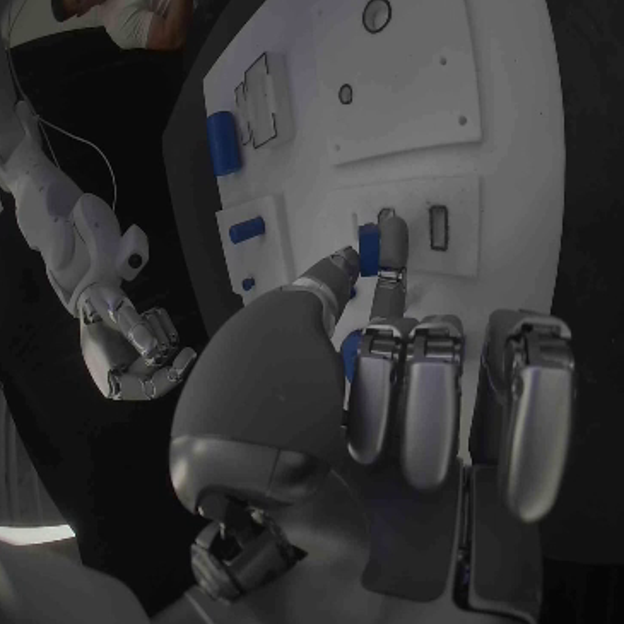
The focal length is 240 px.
The z-distance from the camera to the spot at pixel (253, 122) is 19.6 centimetres.
From where the picture was taken, the spot at pixel (518, 289) is about 11.0 centimetres away.
Along the camera's viewing axis, the spot at pixel (419, 137) is 11.6 centimetres out.
Along the camera's viewing axis, the spot at pixel (229, 91) is 22.6 centimetres out.
